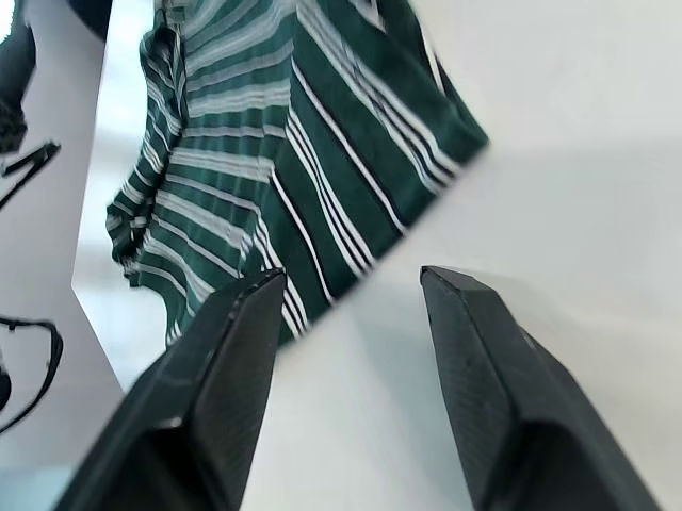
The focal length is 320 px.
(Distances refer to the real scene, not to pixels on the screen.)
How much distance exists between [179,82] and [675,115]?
341 mm

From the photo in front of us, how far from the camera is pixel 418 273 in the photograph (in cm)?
10.8

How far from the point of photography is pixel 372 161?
0.389ft

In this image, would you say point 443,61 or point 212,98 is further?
point 212,98

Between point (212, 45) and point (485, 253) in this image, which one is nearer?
point (485, 253)

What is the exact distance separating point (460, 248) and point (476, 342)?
1.76 inches

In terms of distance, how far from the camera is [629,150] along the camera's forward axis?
3.05 inches

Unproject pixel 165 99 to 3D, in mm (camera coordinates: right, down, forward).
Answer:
(-169, -162, 307)

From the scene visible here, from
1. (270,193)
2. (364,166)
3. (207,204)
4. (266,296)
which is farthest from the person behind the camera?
(207,204)

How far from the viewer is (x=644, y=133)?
0.076 metres

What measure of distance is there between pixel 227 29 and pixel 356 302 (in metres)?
0.225

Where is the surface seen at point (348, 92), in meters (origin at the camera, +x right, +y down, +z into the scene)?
(0.002, -0.069, 0.125)

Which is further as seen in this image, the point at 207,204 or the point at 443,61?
the point at 207,204

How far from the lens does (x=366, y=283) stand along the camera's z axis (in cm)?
12.4

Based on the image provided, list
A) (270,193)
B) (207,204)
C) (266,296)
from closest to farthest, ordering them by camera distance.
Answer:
(266,296)
(270,193)
(207,204)

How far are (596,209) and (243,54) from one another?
0.219 m

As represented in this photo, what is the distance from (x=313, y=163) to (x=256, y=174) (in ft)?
0.198

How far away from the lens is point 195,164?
26.3 cm

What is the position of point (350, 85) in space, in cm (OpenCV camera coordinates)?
(0.2, -7.1, 12.4)

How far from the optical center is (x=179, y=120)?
0.962ft

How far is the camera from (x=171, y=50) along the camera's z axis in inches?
11.95

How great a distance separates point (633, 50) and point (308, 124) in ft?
0.360

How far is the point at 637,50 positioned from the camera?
3.00 inches
